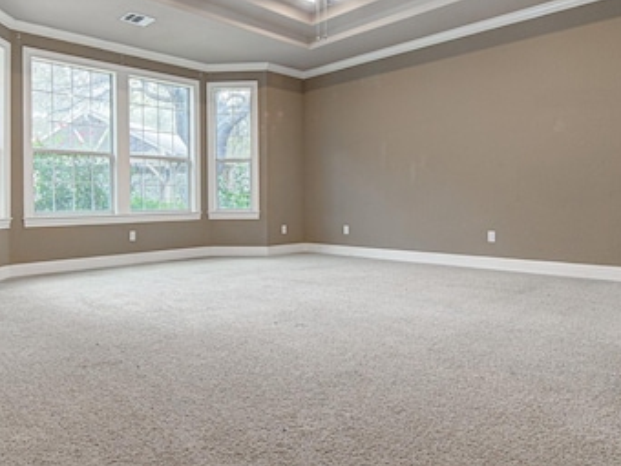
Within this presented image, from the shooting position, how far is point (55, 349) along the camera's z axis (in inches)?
97.9

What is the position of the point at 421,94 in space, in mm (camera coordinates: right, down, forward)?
(1317, -1737, 6377)

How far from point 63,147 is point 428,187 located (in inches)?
171

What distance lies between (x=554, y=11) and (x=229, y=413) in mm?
5358

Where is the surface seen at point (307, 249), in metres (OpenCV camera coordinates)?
(-0.09, 0.23, 7.60)

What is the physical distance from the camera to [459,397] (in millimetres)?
2112

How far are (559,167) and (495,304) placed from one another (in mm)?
2236

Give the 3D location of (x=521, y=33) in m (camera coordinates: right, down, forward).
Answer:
(2.20, -2.15, 5.63)

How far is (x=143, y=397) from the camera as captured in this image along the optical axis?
1.94 m

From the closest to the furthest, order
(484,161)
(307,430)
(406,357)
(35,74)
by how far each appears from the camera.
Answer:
(307,430), (406,357), (35,74), (484,161)

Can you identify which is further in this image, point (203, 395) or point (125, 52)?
point (125, 52)

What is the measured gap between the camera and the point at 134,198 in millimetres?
5998

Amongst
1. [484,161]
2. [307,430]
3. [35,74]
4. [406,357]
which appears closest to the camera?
[307,430]

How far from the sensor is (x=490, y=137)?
19.3 feet

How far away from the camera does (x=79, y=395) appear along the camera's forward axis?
1921mm

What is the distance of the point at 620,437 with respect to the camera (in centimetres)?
184

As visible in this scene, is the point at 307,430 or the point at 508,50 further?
the point at 508,50

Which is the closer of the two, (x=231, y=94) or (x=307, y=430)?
(x=307, y=430)

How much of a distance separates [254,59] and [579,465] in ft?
19.8

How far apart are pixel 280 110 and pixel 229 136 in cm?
86

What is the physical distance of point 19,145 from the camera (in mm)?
4749

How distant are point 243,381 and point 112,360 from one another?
2.29 ft

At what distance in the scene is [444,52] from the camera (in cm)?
617
